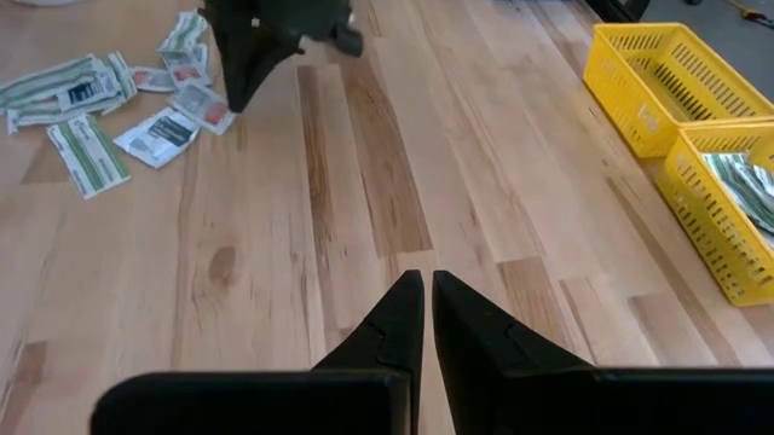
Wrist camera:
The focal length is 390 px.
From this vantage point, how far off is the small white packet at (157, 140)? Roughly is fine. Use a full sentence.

The small white packet at (157, 140) appears at a camera distance of 325 mm.

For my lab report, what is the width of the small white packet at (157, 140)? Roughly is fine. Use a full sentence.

The true width of the small white packet at (157, 140) is 55 mm.

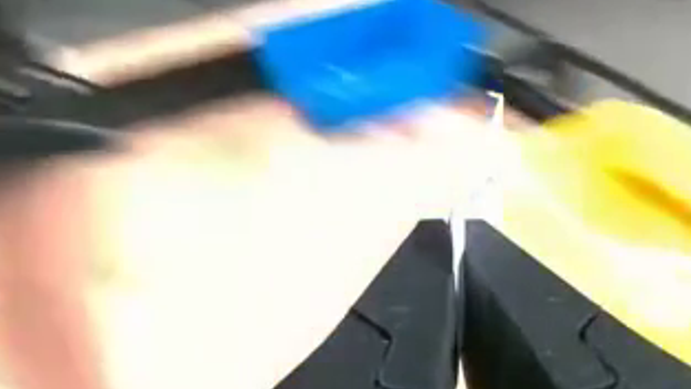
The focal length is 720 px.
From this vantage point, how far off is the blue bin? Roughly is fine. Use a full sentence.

The blue bin appears at a camera distance of 541 mm.

